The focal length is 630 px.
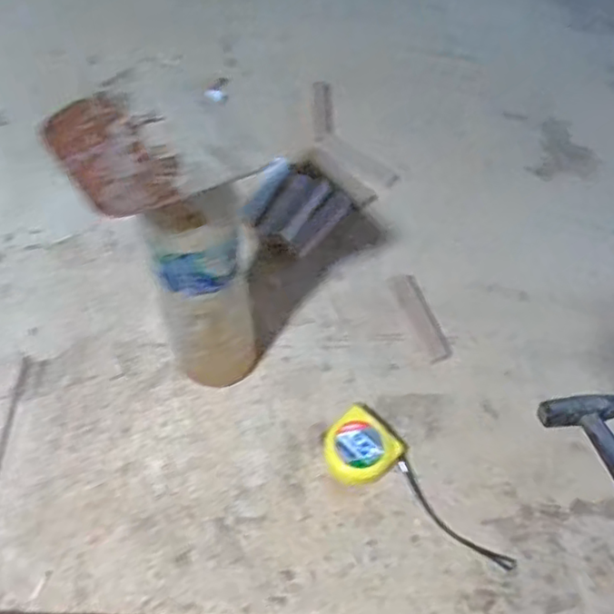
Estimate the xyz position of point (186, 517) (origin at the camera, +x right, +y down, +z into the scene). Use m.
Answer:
(-0.116, 0.202, 0.605)

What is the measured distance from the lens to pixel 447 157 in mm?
849

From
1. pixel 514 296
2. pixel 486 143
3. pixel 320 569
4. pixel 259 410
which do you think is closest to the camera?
pixel 320 569

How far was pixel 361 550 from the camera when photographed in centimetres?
58.8

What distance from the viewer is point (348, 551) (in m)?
0.587

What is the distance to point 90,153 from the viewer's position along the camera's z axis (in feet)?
1.376

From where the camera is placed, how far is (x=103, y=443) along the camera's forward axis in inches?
25.38

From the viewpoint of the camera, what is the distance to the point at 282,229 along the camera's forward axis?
0.765m

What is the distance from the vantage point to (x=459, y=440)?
0.654 metres

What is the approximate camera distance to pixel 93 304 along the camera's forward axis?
0.736 m

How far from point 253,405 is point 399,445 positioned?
159mm

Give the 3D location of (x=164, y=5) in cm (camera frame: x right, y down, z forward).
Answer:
(-23.8, -50.4, 105.5)

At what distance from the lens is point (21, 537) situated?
59.1 centimetres

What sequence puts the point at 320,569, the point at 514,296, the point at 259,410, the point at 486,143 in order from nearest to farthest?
1. the point at 320,569
2. the point at 259,410
3. the point at 514,296
4. the point at 486,143

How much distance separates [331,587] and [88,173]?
1.350 ft

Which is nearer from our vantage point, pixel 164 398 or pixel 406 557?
pixel 406 557

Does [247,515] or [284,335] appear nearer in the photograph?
[247,515]

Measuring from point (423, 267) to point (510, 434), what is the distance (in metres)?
0.220

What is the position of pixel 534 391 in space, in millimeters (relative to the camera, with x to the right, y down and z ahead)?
(245, 90, 679)

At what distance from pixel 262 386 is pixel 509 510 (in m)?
0.277

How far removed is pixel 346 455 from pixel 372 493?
4.8cm

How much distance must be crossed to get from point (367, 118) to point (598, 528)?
1.911 ft

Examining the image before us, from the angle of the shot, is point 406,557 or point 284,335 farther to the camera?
point 284,335
